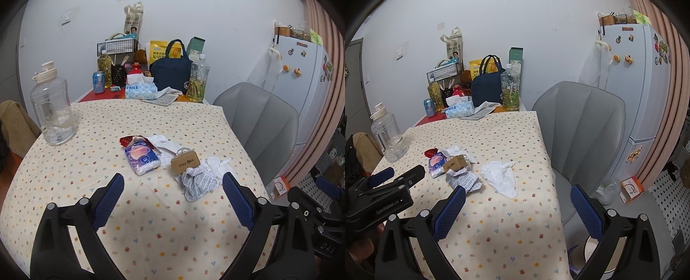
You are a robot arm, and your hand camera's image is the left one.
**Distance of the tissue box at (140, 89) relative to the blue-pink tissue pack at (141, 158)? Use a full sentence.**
The direct distance between the blue-pink tissue pack at (141, 158) and the tissue box at (140, 89) works out to 365 millimetres.

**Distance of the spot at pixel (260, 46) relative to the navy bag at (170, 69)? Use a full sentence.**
The direct distance between the navy bag at (170, 69) and the spot at pixel (260, 46) works out to 938 millimetres.

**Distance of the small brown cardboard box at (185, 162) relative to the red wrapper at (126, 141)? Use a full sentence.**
The direct distance between the red wrapper at (126, 141) and the small brown cardboard box at (185, 162) works out to 144 millimetres.

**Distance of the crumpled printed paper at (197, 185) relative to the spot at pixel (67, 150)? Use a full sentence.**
The direct distance between the spot at pixel (67, 150) and the crumpled printed paper at (197, 185) works out to 327 millimetres.

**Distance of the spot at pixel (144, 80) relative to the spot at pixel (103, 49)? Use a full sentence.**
The direct distance between the spot at pixel (103, 49) and the spot at pixel (144, 80) works out to 449 millimetres.

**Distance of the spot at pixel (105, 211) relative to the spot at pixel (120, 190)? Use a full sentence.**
The direct distance between the spot at pixel (120, 190) and the spot at pixel (105, 211) works out to 29 millimetres.

